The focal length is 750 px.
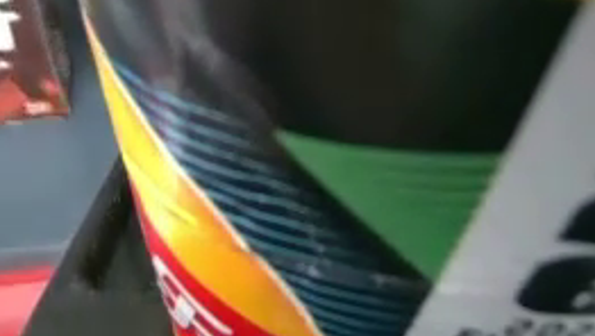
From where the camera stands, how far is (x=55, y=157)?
1.196 ft

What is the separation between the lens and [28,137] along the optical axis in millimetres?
375

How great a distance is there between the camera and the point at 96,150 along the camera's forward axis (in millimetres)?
369

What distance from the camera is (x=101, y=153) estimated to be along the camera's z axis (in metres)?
0.367

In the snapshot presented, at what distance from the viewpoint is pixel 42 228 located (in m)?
0.334
